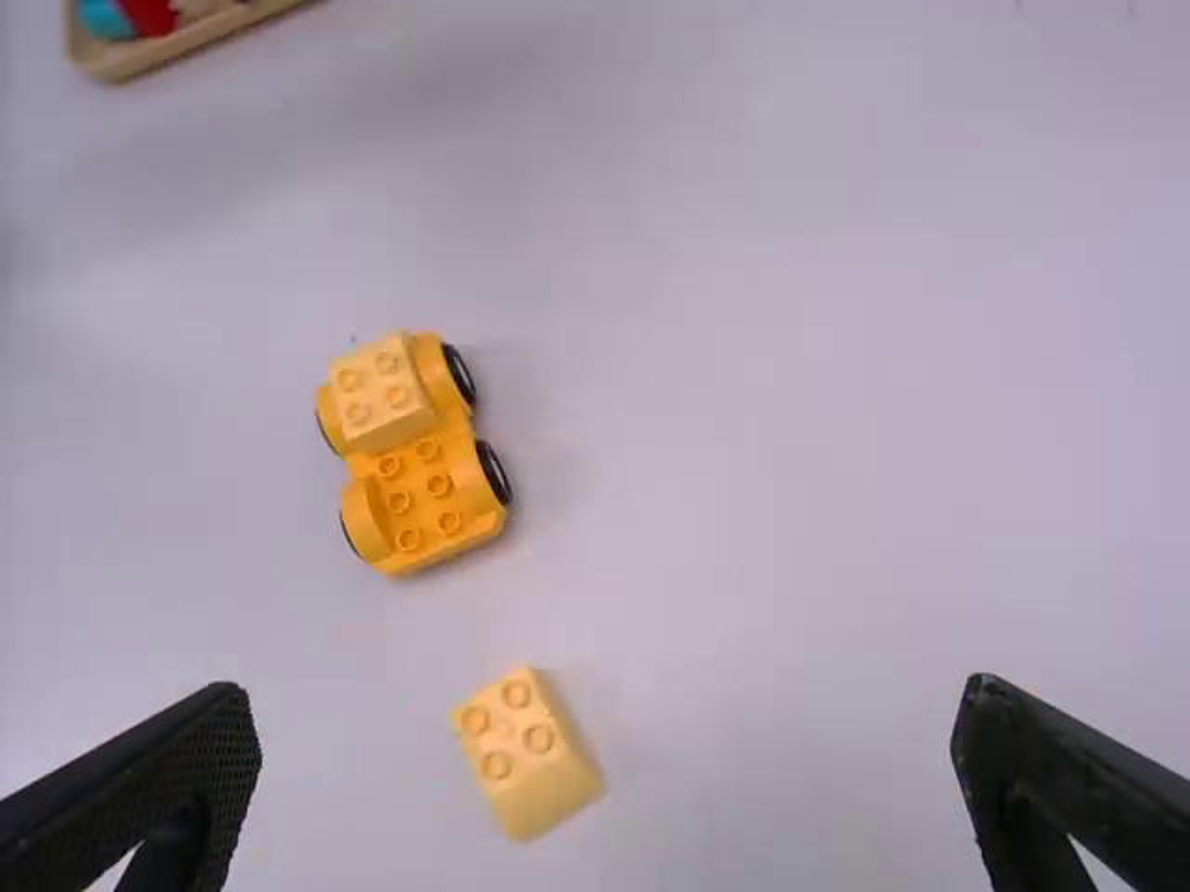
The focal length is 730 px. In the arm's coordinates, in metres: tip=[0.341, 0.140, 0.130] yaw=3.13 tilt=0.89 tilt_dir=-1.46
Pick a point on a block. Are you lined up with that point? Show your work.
Block: pixel (534, 770)
Spot straight below the gripper: (677, 762)
Error right in the picture ≈ -0.044 m
Error up in the picture ≈ -0.003 m
Picture right, in the arm's axes = (cos(yaw), sin(yaw)) = (cos(3.13), sin(3.13)) = (-1.000, 0.012)
Picture up, in the arm's axes = (-sin(yaw), cos(yaw)) = (-0.012, -1.000)
Move = error right × picture right + error up × picture up = -0.044 × (-1.000, 0.012) + (-0.003) × (-0.012, -1.000) = (0.044, 0.002) m
Goal = tip + move = (0.341, 0.140) + (0.044, 0.002) = (0.385, 0.142) m
Length of the move = √(0.044² + 0.002²) = 0.044 m
Lined up (within 0.02 m)? 0.044 ≥ 0.02, so no
